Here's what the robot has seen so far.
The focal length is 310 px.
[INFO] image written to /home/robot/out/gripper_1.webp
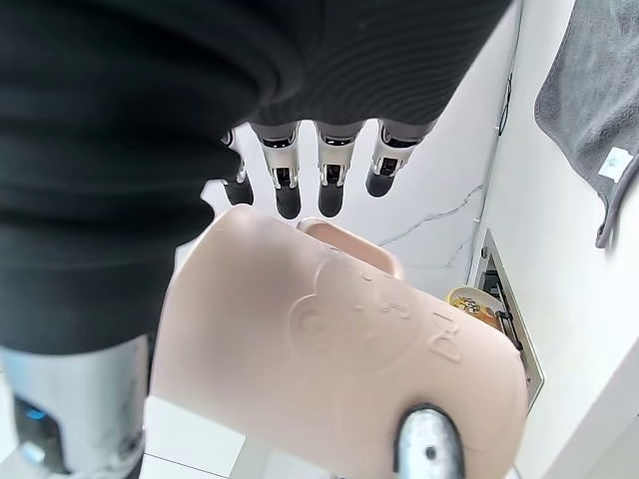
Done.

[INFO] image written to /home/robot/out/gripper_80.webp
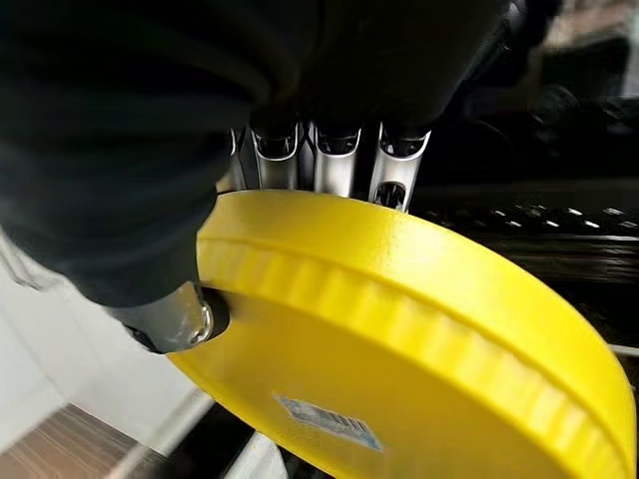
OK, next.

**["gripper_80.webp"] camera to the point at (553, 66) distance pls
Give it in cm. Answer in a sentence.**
The camera's distance to the point at (553, 66) comes out to 13.7 cm.

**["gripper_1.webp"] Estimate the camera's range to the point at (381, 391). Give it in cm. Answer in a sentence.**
As far as I can tell, the point at (381, 391) is 10.6 cm from the camera.

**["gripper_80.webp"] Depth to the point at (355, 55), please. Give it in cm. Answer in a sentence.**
The range from the camera to the point at (355, 55) is 6.0 cm.

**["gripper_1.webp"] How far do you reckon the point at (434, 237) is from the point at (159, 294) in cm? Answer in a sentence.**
The point at (159, 294) lies at a distance from the point at (434, 237) of about 87.6 cm.

